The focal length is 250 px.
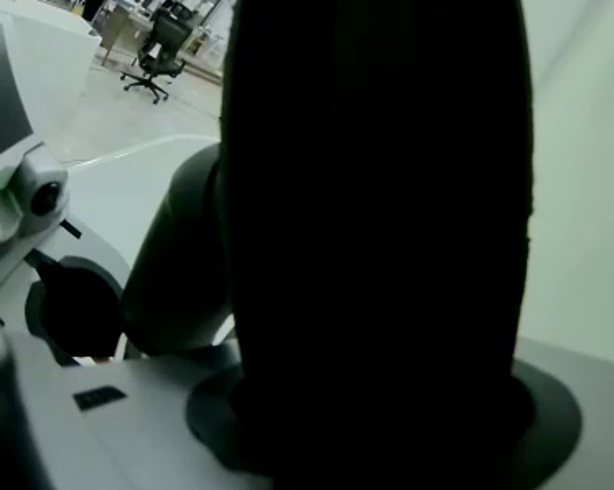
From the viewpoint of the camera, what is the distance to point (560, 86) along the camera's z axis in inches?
7.39

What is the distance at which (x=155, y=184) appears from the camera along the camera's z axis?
2.972 feet

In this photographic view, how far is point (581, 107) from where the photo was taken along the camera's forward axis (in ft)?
0.434

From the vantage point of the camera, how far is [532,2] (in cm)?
21.7

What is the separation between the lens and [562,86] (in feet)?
0.606

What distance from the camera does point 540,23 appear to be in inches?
8.97

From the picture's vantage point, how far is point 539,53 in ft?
0.830

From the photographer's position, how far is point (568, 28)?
0.655 feet

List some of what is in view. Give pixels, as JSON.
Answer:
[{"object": "flat black floor nozzle", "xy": [376, 155]}]
